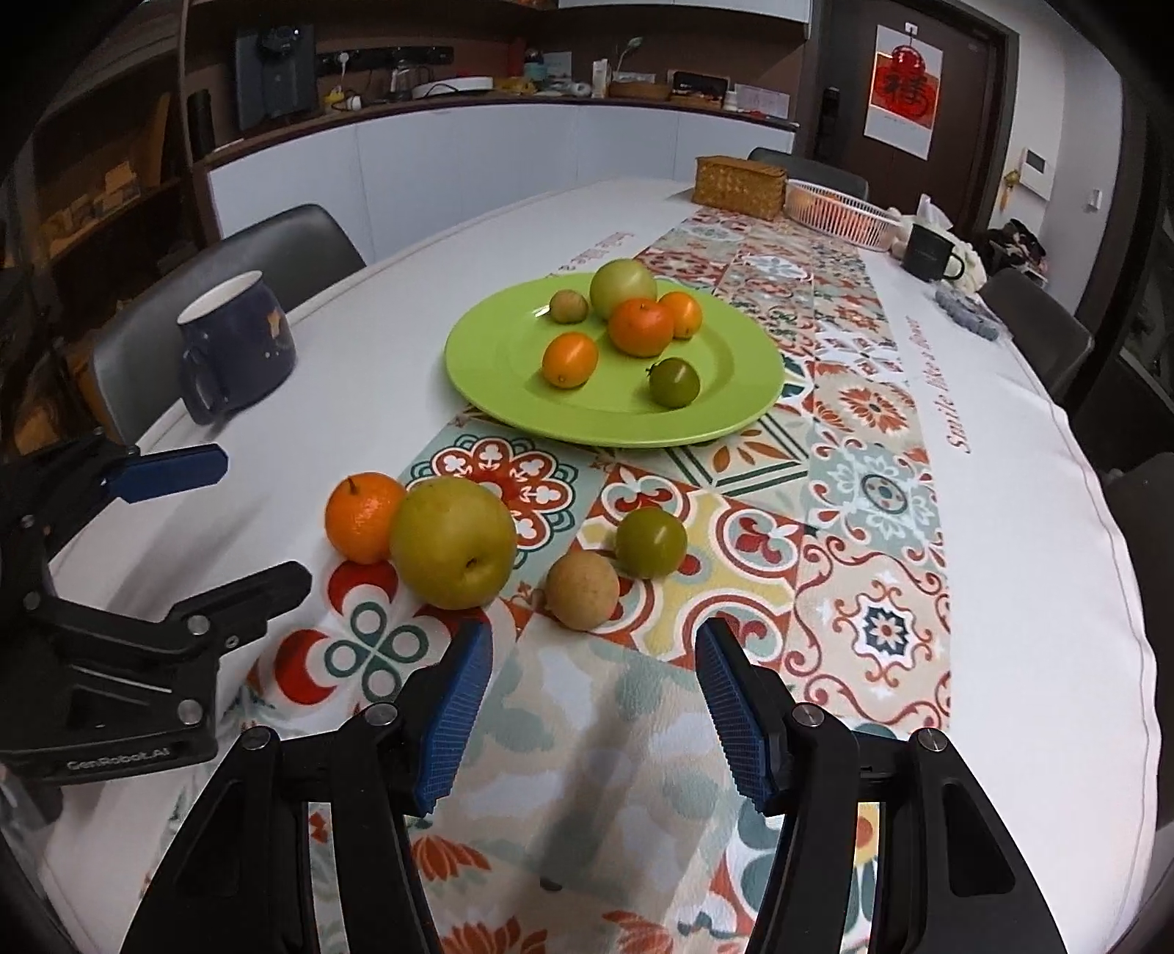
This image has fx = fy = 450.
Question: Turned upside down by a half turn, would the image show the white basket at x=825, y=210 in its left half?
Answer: yes

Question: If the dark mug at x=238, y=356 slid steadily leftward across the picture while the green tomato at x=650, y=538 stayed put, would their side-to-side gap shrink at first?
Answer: no

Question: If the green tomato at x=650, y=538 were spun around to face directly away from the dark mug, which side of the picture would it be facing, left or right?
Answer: right

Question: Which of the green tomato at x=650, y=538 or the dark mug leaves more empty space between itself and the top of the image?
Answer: the green tomato

